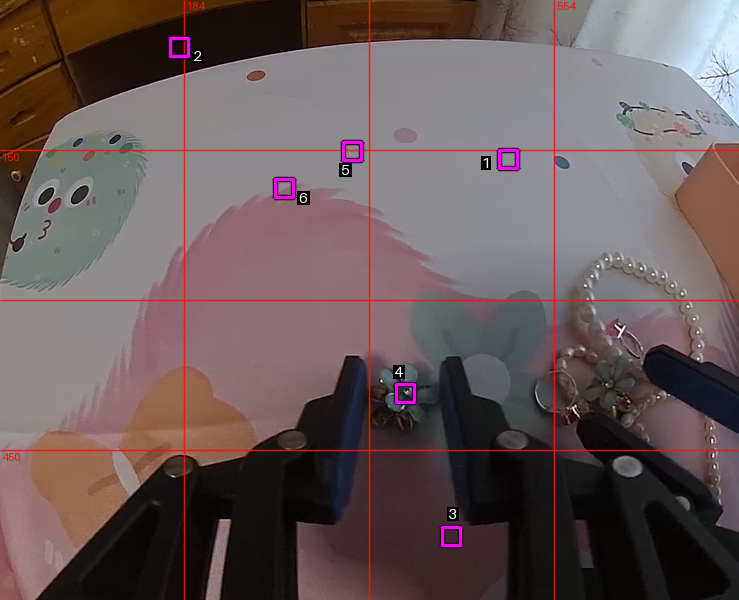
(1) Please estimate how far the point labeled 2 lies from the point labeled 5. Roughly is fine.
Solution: About 66 cm, straight-line.
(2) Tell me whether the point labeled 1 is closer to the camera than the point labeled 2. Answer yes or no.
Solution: yes
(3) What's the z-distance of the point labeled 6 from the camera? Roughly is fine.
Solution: Roughly 17 cm from the viewpoint.
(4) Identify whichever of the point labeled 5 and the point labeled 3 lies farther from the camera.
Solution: The point labeled 5 is more distant.
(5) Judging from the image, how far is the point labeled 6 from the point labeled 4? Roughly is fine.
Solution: About 11 cm, straight-line.
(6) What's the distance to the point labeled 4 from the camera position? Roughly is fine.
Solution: Somewhere near 13 cm.
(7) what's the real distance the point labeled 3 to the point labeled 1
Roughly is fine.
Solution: Roughly 18 cm.
